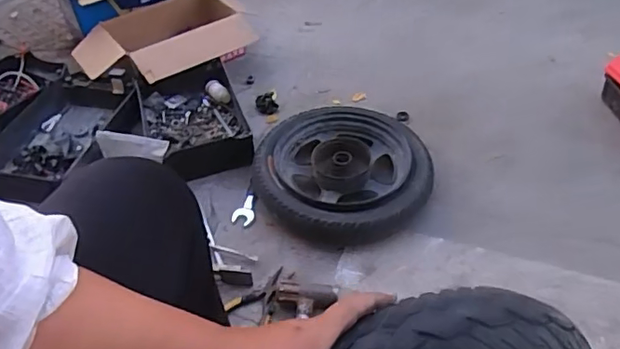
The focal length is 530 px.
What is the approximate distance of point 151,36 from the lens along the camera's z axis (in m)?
1.441

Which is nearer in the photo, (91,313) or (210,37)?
(91,313)

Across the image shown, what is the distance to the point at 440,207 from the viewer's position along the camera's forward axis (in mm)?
1057

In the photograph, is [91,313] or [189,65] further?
[189,65]

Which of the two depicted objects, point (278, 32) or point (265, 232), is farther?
point (278, 32)

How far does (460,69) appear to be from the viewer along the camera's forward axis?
141.1cm

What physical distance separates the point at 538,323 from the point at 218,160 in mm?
804

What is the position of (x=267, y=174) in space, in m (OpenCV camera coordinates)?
(-0.080, -0.003, 1.020)

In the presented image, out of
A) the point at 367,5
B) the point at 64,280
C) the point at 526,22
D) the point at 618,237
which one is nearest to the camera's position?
the point at 64,280

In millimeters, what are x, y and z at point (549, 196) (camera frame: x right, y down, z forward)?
(471, 42, 1047)

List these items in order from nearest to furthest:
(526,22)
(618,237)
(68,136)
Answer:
(618,237) < (68,136) < (526,22)

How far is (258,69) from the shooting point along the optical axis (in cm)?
150.0

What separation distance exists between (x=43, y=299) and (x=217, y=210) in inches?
28.38

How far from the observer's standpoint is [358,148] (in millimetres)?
1093

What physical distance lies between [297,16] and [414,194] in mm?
922

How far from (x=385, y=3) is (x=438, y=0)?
172 mm

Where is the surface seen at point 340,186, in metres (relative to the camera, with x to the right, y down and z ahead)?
(0.058, 0.021, 1.028)

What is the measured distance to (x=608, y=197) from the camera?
3.377 ft

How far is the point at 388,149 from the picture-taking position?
3.616 feet

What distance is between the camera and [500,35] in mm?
1496

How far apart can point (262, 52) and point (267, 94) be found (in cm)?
27.1

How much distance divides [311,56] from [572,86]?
69.4cm

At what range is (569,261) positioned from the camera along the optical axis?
935 millimetres
